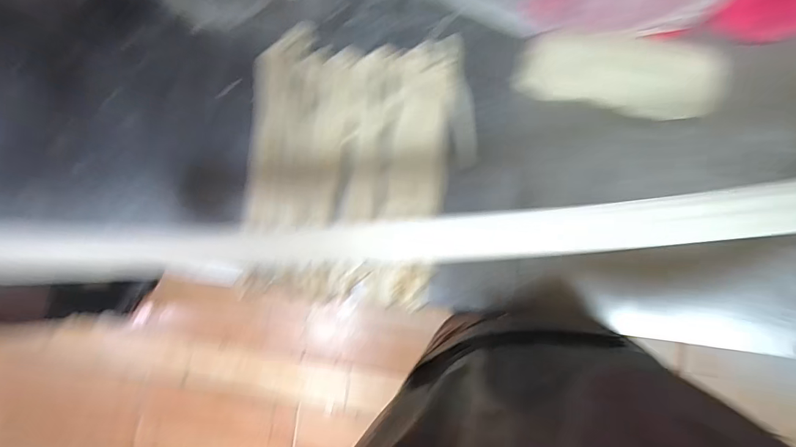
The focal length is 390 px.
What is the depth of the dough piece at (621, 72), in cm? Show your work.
Opposite edges: (517, 67), (728, 86)
Physical size: about 26.4 cm
Size in pixels = sqrt((728 - 517)^2 + (86 - 67)^2) = 212 px
Depth = focal length * physical size / size in pixels = 390 * 26.4 / 212 = 48.6 cm
